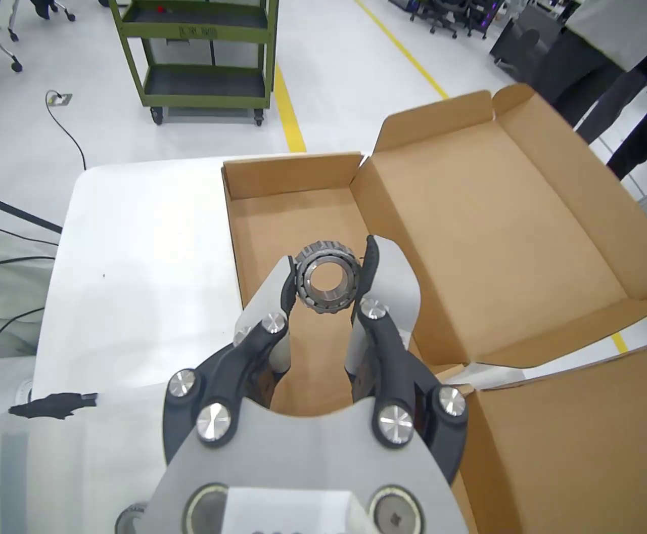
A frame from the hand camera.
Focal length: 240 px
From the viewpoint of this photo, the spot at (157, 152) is 1163 millimetres away.
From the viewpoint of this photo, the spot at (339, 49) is 1999 millimetres away.
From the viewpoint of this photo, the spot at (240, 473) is 50 millimetres away.
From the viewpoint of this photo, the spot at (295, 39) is 1954 millimetres away.
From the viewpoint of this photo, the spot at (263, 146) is 1298 millimetres away.
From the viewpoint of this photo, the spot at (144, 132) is 1213 millimetres away.
